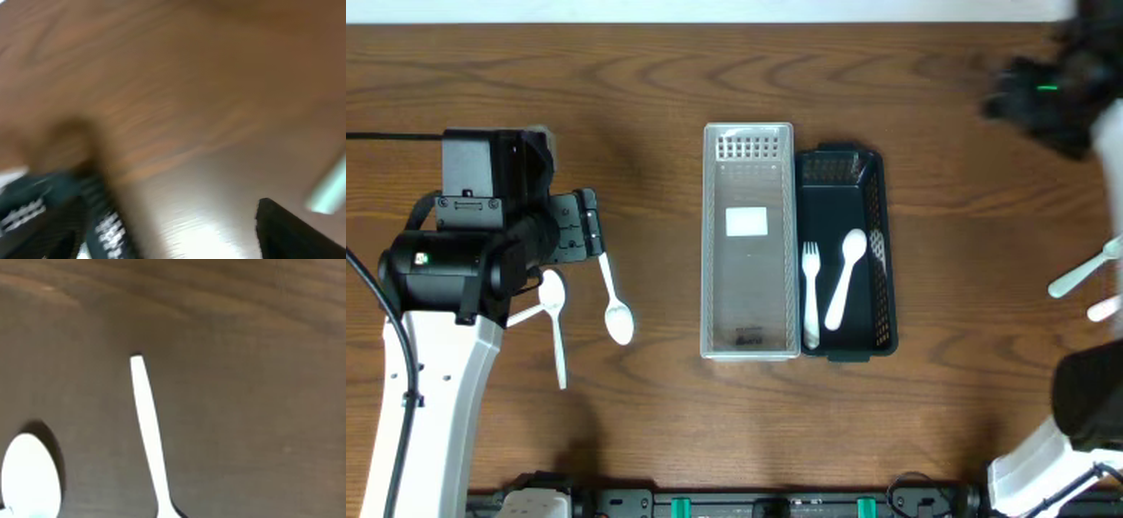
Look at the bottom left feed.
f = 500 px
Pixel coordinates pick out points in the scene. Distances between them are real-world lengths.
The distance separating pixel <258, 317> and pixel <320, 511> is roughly 13.8 cm.
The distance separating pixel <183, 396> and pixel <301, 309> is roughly 10.4 cm.
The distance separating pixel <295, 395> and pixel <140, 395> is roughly 10.6 cm.
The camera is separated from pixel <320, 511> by 33.5 cm.
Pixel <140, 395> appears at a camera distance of 33.1 cm.
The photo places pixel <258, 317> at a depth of 34.3 cm.
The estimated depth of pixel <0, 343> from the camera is 32.7 cm.
